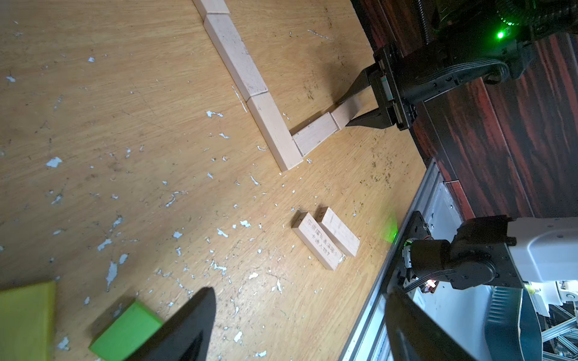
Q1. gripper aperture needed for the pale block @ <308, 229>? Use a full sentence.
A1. To grasp the pale block @ <308, 229>, the gripper must open about 2.8cm.

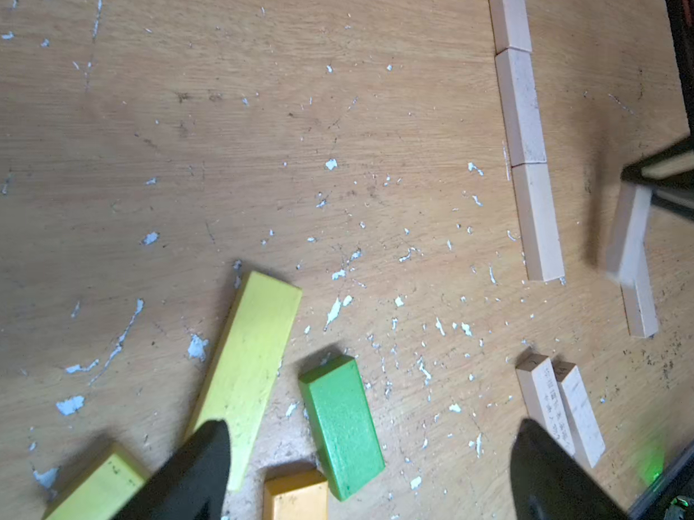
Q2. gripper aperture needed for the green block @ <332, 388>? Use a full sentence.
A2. To grasp the green block @ <332, 388>, the gripper must open about 3.2cm.

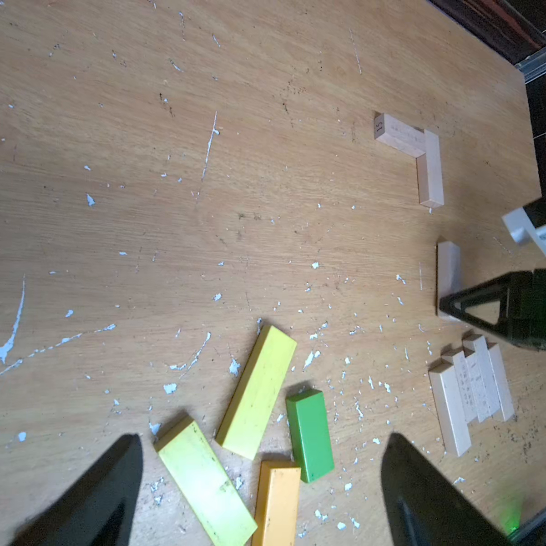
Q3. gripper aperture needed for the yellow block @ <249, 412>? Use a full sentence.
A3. To grasp the yellow block @ <249, 412>, the gripper must open about 3.3cm.

